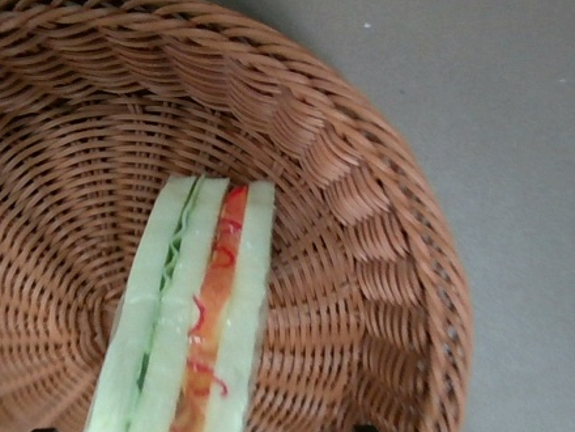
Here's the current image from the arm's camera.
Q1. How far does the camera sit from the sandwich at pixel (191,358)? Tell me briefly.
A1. I'd estimate 160 millimeters.

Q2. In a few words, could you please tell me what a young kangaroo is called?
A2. A joey

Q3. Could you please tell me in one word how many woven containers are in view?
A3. One

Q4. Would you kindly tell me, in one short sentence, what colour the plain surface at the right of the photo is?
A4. The surface is grey.

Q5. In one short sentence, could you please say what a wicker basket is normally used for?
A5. It is normally used for holding or carrying things.

